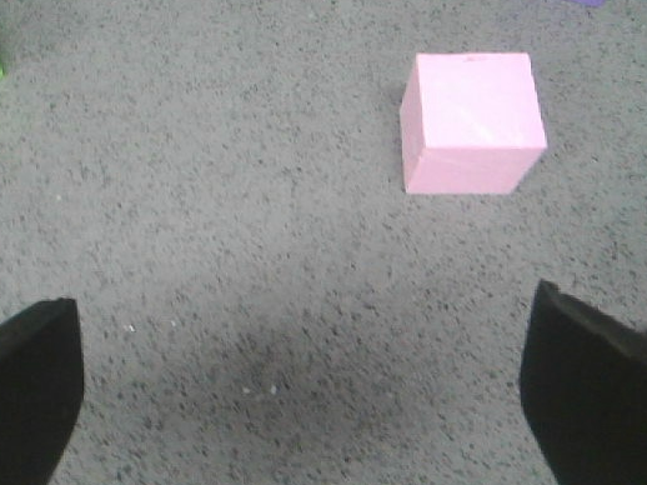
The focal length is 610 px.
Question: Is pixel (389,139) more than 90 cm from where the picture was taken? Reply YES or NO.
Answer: NO

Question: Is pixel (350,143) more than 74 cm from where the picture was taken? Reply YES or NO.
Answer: NO

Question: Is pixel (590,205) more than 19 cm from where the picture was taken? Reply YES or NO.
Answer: YES

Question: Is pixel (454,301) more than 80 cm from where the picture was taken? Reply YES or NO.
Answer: NO

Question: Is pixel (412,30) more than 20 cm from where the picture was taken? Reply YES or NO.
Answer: YES

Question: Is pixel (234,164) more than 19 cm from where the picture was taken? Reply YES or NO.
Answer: YES

